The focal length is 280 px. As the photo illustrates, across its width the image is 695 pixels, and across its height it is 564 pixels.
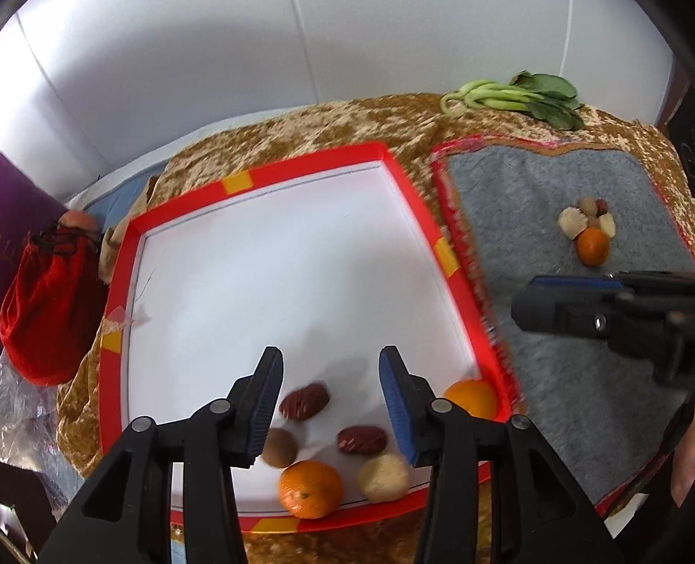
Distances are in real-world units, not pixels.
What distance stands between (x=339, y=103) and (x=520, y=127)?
0.799ft

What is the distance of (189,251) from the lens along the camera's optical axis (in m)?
0.213

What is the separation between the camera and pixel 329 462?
0.435ft

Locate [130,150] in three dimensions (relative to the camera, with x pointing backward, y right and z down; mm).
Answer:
(-312, -352, -219)

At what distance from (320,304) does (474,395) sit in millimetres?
111

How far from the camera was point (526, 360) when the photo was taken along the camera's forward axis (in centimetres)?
14.6

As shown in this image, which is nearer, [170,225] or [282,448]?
[282,448]

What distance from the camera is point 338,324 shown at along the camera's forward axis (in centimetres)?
17.4

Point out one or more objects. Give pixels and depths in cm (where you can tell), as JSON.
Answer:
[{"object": "red-rimmed white tray", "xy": [272, 176], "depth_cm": 22.8}, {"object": "grey mat", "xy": [545, 391], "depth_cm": 13.3}, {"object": "brown round fruit", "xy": [279, 447], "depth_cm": 12.6}, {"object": "red pouch", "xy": [44, 301]}, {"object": "pale round fruit", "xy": [382, 477], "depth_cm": 11.9}]

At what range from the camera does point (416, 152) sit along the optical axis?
24.2 centimetres

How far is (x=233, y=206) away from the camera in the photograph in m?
0.232

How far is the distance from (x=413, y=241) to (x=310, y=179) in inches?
4.35

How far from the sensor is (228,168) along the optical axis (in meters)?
0.261

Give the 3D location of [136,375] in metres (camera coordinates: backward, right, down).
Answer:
(-0.161, -0.164, 0.074)

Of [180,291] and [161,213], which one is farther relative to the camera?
[161,213]

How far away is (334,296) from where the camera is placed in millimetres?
184

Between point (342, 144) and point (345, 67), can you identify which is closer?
point (342, 144)

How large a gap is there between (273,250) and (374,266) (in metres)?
0.077
